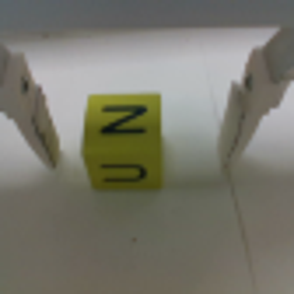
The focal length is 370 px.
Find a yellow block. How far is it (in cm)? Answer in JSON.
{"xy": [120, 148], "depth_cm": 15.7}
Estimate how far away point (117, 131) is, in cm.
16.1
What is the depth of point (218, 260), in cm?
16.4
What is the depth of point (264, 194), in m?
0.181
